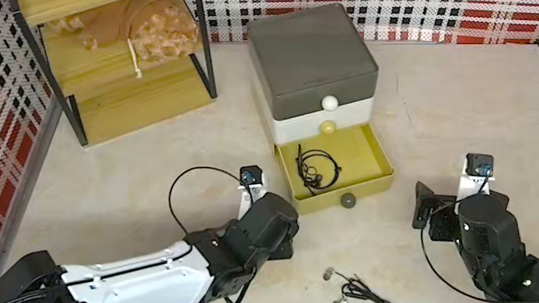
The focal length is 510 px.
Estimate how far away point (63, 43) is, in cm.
100.0
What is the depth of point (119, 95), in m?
1.136
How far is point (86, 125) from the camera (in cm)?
107.8
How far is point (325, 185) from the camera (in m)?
0.990
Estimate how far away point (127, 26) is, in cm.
91.0
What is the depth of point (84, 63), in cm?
97.4
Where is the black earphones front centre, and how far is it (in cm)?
(354, 287), 86.7 cm
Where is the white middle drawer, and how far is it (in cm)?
(300, 123), 92.9 cm
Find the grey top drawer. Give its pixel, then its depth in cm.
(310, 58), 92.6 cm
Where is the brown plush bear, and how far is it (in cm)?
(162, 25), 90.4 cm
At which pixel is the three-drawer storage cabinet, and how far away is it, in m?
(317, 77), 0.894 m
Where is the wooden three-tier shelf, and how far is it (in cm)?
(116, 15), 91.3 cm
